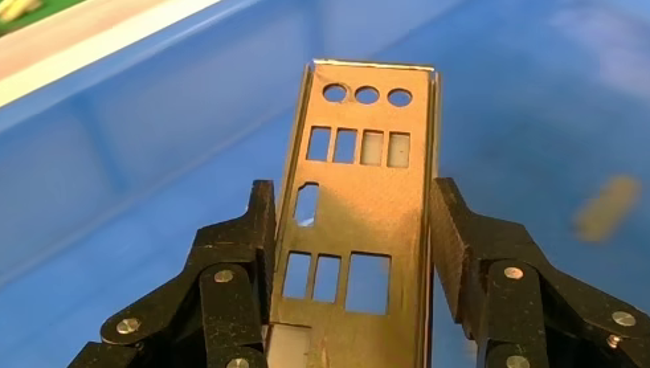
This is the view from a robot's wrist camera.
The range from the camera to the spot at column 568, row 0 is 15.7 inches.
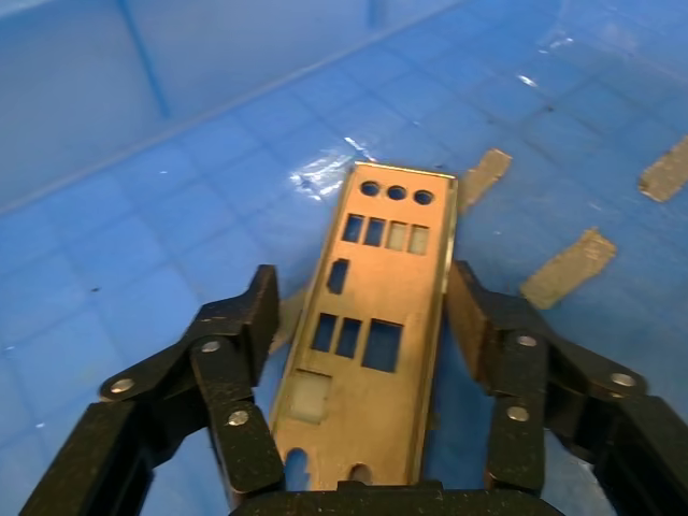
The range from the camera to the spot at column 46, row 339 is 7.3 inches.
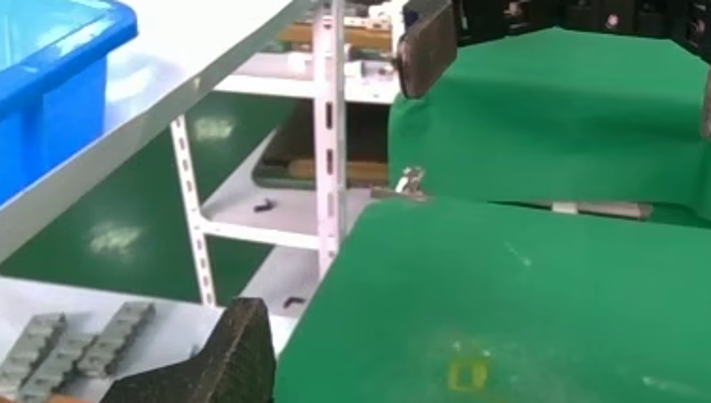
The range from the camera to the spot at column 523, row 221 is 34.2 inches.
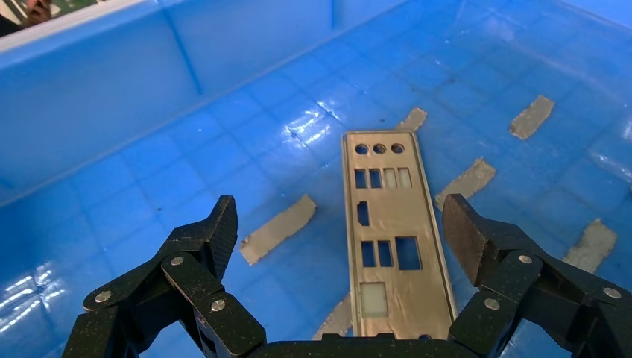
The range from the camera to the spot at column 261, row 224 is 9.4 inches.
